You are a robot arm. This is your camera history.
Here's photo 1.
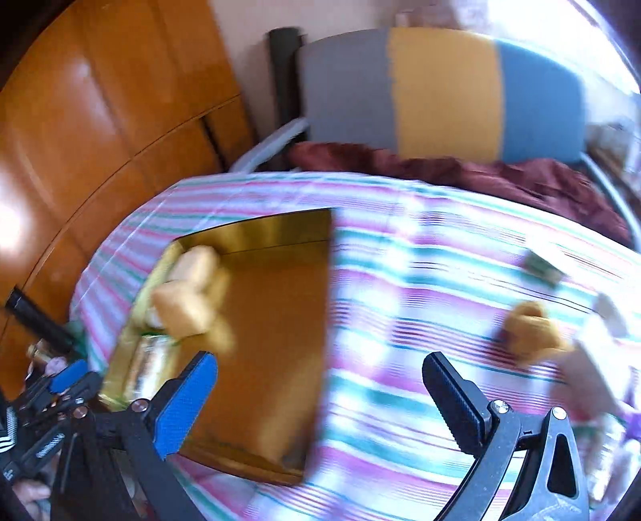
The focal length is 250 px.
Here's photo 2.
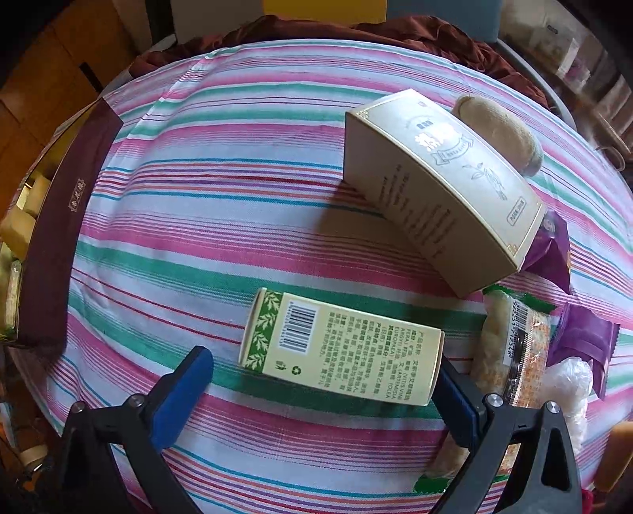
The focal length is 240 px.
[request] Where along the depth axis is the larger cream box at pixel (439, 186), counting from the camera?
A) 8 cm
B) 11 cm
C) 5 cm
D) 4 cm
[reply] A
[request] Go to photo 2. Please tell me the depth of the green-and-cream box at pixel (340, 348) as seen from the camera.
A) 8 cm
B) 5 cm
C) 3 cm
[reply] A
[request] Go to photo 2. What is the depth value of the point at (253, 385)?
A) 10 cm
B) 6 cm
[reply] A
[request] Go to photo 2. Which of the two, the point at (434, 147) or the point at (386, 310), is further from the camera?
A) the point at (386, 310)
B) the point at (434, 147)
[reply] A
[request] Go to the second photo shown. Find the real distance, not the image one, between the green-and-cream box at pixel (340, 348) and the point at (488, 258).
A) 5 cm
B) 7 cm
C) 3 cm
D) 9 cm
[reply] B
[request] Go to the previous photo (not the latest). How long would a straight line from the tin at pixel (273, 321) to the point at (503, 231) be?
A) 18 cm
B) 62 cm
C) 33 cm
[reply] C
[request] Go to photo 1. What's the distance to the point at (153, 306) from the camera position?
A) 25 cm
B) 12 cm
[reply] A
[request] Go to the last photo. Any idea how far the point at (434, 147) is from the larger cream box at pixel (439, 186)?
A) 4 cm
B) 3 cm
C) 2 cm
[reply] C
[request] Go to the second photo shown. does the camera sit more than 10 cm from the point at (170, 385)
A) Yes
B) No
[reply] B
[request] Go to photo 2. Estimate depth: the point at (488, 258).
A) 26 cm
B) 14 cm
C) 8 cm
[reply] C
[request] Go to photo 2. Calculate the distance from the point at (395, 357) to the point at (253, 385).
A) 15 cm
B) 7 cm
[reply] B
